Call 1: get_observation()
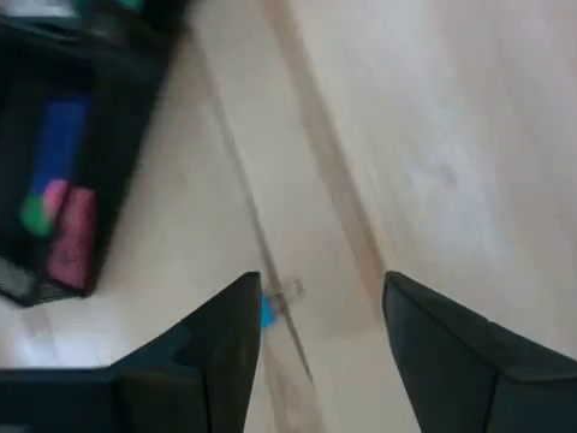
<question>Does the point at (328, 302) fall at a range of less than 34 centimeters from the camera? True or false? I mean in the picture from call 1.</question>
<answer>True.</answer>
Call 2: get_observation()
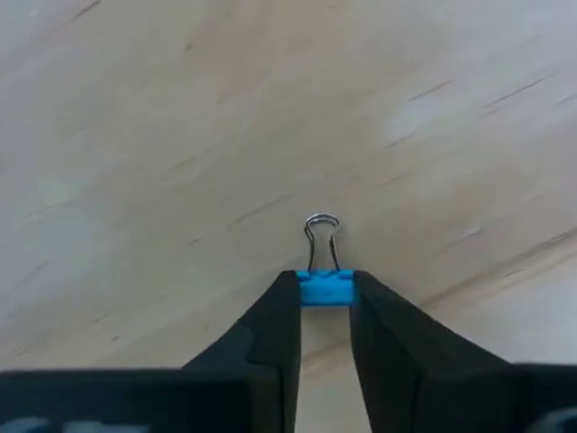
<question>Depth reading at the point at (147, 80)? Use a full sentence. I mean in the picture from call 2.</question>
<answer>The point at (147, 80) appears at a camera distance of 8.9 centimeters.</answer>
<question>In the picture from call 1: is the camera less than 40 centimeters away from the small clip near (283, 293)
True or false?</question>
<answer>True.</answer>
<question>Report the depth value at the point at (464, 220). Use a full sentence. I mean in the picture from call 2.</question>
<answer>The point at (464, 220) is at a depth of 10.3 centimeters.</answer>
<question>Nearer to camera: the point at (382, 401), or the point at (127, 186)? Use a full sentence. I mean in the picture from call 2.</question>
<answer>Of the point at (382, 401) and the point at (127, 186), the one in front from the camera's view is the point at (382, 401).</answer>
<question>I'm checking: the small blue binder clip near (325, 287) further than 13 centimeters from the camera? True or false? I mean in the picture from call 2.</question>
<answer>False.</answer>
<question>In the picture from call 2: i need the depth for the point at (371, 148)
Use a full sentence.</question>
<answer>In camera coordinates, the point at (371, 148) has a depth of 9.5 centimeters.</answer>
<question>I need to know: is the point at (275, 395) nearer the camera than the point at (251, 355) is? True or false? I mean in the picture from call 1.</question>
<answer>False.</answer>
